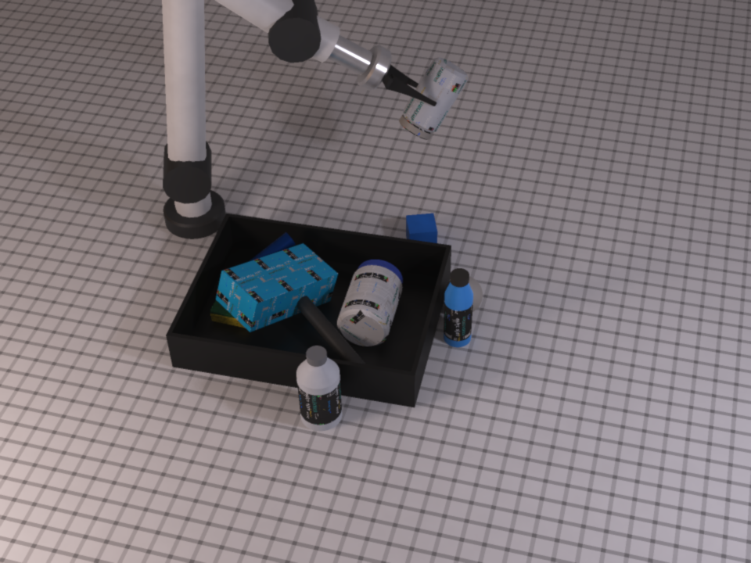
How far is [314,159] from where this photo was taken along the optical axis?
7.521ft

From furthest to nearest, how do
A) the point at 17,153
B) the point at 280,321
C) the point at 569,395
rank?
the point at 17,153
the point at 280,321
the point at 569,395

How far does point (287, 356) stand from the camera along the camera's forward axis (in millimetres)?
1824

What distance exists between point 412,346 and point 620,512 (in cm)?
43.8

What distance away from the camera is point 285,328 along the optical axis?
1.963 metres

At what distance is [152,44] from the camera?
2.595 meters

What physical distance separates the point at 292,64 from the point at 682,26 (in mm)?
862

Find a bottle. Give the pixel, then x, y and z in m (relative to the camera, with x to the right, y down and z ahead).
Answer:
[458, 309], at (0.132, 0.044, 1.866)

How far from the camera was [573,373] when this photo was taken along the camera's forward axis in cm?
188.2

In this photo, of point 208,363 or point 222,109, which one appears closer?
point 208,363

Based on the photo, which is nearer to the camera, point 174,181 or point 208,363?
point 208,363

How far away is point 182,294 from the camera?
6.660 feet

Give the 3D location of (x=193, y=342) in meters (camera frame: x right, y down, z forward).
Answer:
(-0.286, 0.096, 1.855)

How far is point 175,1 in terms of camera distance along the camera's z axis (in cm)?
182.3

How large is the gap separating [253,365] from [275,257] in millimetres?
203

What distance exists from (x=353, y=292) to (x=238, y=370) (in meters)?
0.221

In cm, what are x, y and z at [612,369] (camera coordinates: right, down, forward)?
(37.9, 14.1, 188.7)

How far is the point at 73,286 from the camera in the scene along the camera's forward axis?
6.724 feet
